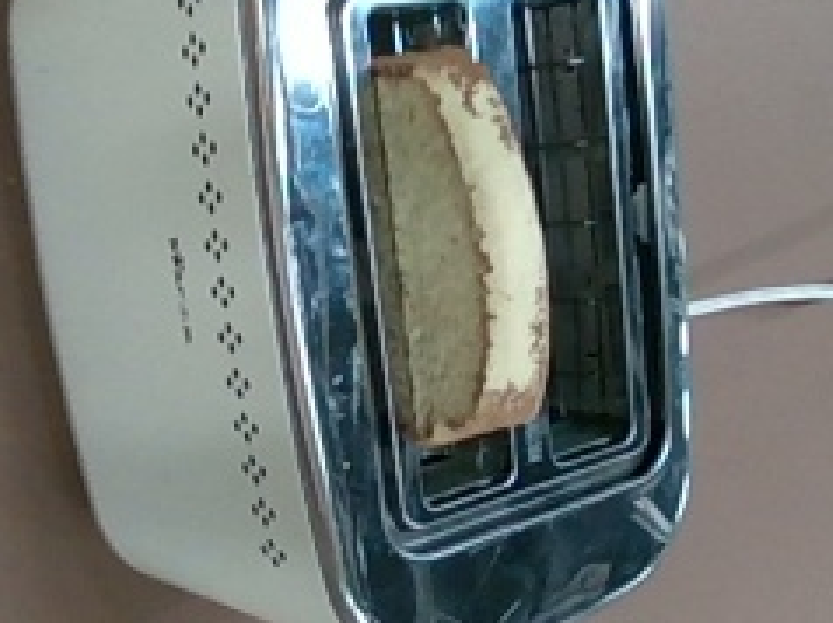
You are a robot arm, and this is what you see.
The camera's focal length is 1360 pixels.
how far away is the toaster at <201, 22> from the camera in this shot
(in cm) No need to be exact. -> 36 centimeters
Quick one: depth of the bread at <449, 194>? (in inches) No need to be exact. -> 13 inches
